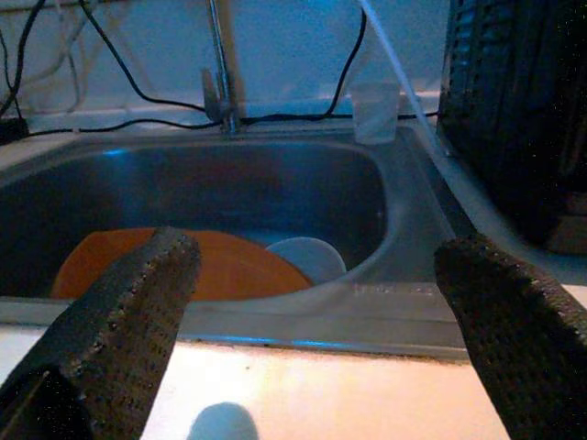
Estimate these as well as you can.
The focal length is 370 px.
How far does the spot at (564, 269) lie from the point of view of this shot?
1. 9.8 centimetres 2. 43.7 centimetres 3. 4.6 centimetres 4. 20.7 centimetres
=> 4
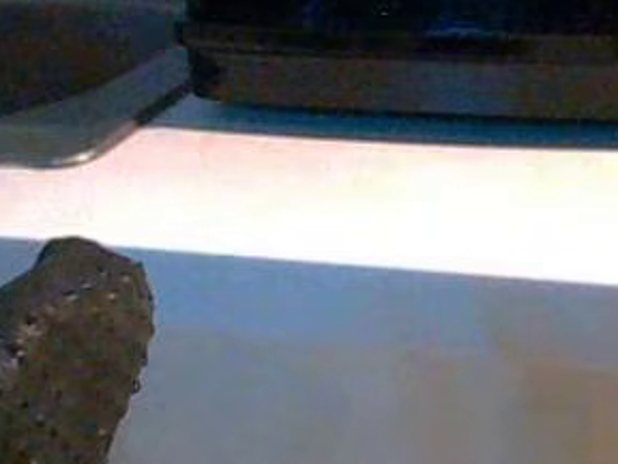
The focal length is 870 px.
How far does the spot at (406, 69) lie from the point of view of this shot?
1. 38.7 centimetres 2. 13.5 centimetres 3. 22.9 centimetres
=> 1
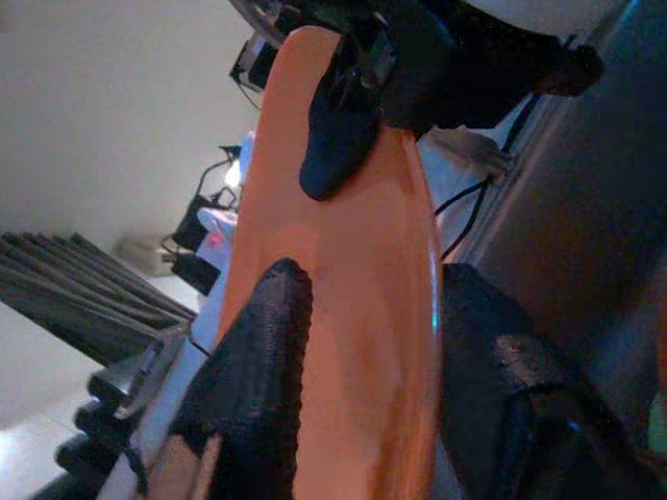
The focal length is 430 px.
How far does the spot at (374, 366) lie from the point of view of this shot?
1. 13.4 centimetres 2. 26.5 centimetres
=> 1
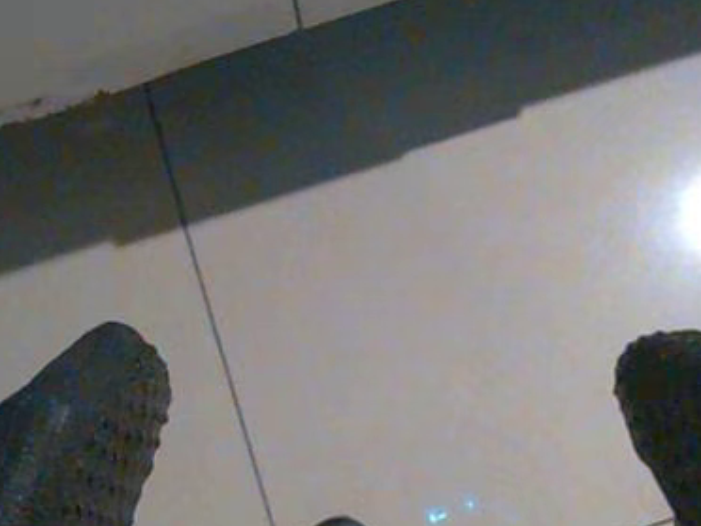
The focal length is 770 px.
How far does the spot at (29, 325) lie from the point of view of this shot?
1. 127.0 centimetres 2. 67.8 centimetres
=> 2
